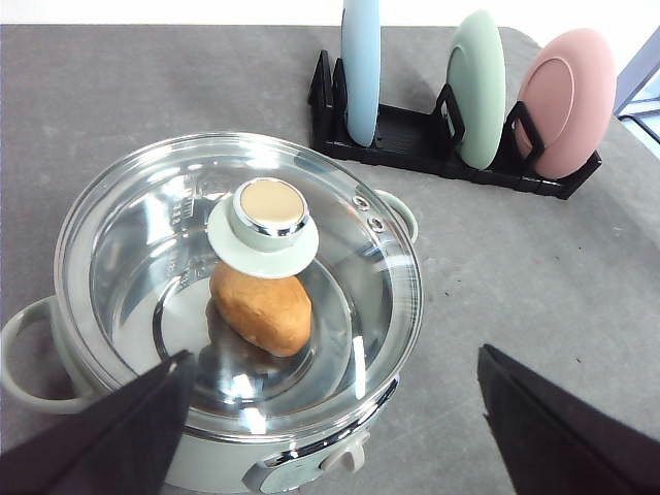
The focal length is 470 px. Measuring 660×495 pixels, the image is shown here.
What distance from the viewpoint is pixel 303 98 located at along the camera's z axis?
27.36 inches

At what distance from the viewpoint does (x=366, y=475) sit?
1.300 feet

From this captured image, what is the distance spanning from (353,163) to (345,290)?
0.838ft

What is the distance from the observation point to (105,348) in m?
0.26

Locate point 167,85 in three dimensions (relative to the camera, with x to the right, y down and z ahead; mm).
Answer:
(-232, -214, 622)

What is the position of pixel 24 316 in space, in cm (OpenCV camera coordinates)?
(-18.5, 4.0, 27.3)

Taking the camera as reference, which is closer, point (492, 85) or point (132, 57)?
point (492, 85)

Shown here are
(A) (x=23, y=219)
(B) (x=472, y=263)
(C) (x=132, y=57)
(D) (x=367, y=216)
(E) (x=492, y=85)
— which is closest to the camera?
(D) (x=367, y=216)

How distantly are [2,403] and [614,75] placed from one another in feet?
2.30

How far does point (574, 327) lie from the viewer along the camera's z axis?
57.1 cm

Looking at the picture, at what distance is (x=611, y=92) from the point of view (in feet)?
1.88

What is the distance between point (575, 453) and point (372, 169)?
578mm

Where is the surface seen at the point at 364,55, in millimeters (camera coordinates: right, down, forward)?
(22, -196, 480)

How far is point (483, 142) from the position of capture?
61.2cm

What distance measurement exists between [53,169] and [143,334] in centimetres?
23.6

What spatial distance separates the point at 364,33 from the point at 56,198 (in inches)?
13.69

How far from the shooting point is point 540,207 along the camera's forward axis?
0.70m

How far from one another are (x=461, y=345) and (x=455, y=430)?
3.66 inches

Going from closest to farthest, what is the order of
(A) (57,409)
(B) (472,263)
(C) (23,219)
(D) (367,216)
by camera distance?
(A) (57,409) < (D) (367,216) < (C) (23,219) < (B) (472,263)

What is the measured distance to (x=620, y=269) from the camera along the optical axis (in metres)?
0.67

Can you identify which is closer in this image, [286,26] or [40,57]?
[40,57]

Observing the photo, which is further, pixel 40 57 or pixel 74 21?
pixel 74 21

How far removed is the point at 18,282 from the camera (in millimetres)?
409
